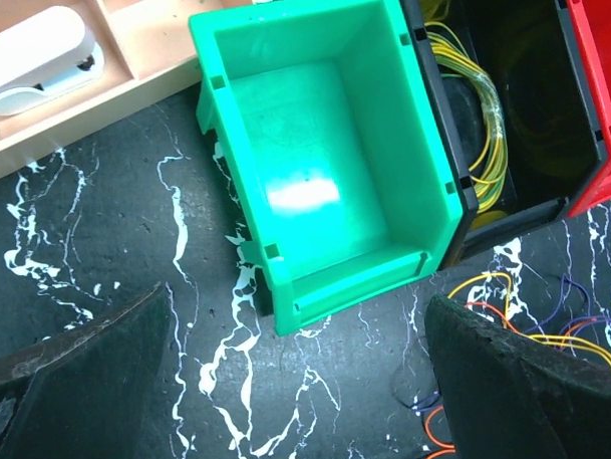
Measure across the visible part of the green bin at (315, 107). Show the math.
True size ≈ 12.1 cm
Opposite edges: (232, 177), (433, 114)
Apparent size = √((433 - 232)² + (177 - 114)²) = 211 px
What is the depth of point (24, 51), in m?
0.21
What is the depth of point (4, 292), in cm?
26.0
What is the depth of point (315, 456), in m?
0.31
